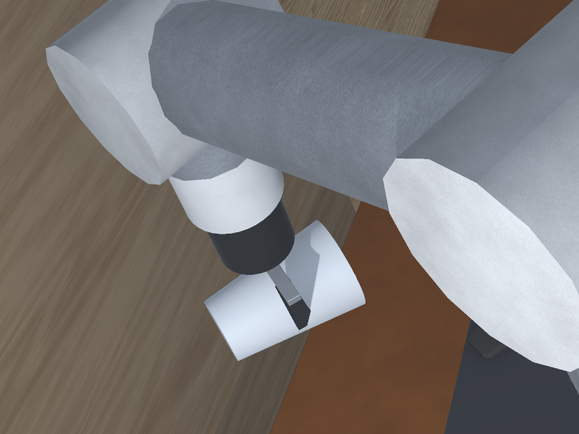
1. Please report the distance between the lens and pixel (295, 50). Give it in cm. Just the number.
60.8
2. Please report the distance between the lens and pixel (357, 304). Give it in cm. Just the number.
97.1
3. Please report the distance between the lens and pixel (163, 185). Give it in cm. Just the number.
139.3
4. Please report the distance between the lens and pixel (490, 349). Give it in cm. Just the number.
107.6
